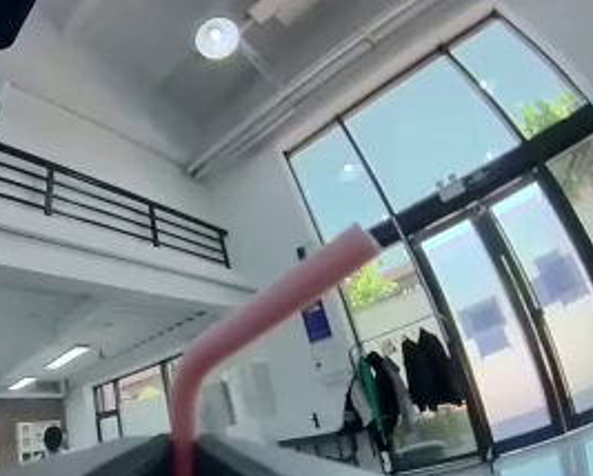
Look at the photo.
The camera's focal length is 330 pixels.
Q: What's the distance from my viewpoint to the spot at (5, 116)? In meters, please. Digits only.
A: 2.605
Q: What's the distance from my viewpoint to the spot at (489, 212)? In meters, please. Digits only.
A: 3.559
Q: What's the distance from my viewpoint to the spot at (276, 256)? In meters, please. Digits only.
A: 4.233
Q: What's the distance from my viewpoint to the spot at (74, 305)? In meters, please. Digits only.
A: 3.019
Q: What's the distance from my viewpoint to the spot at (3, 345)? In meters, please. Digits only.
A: 3.242
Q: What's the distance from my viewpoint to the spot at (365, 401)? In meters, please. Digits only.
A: 3.059
